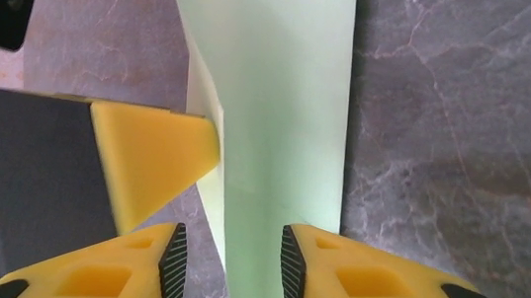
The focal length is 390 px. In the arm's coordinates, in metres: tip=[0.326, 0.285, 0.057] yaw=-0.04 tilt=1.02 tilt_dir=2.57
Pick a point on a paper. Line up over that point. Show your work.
Paper: pixel (284, 89)
Going straight down, the gripper lands at: (338, 212)
Error right in the picture ≈ -0.020 m
Error up in the picture ≈ 0.036 m
Picture right, in the arm's axes = (cos(yaw), sin(yaw)) = (cos(-0.04), sin(-0.04)) = (0.999, -0.040)
Picture up, in the arm's axes = (-sin(yaw), cos(yaw)) = (0.040, 0.999)
Move = error right × picture right + error up × picture up = -0.020 × (0.999, -0.040) + 0.036 × (0.040, 0.999) = (-0.019, 0.037) m
Target = tip + move = (0.326, 0.285) + (-0.019, 0.037) = (0.307, 0.322) m
Length of the move = √((-0.019)² + 0.037²) = 0.042 m
Lined up already (within 0.02 m)? 0.042 ≥ 0.02, so no
